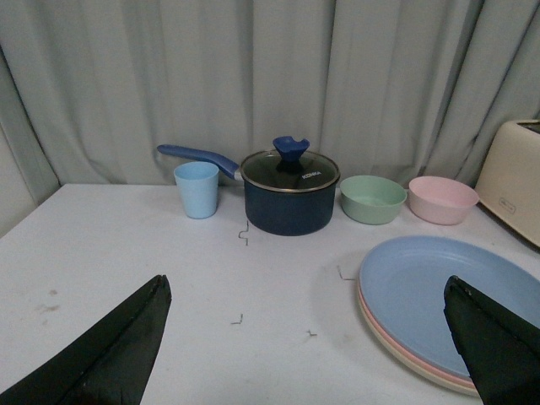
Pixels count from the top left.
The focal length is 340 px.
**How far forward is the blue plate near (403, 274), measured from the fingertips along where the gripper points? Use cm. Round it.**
28 cm

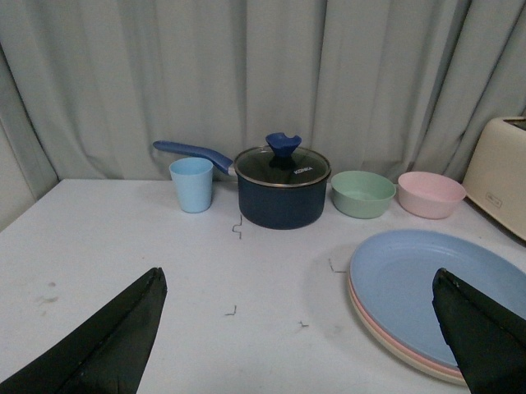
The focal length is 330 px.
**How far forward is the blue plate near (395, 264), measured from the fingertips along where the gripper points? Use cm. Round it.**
29 cm

